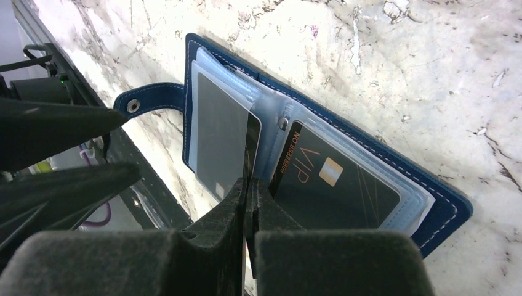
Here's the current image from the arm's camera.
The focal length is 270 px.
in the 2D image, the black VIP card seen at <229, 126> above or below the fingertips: above
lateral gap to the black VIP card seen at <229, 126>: 11 mm to the left
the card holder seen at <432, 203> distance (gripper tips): 87 mm
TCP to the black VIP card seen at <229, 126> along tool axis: 21 mm
